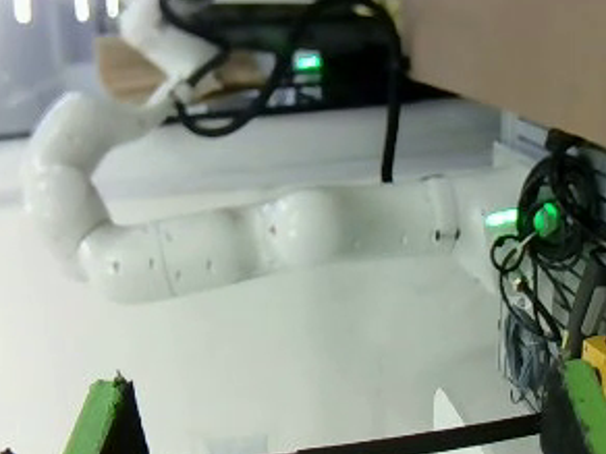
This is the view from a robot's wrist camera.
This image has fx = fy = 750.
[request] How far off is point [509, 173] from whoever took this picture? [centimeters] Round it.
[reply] about 98 centimeters
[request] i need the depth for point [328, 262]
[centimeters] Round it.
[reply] about 94 centimeters
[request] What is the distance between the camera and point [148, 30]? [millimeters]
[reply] about 1109 millimeters
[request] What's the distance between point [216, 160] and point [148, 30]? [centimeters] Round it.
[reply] about 79 centimeters
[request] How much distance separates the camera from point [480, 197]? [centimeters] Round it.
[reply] about 96 centimeters
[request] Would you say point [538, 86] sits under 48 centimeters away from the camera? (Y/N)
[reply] N
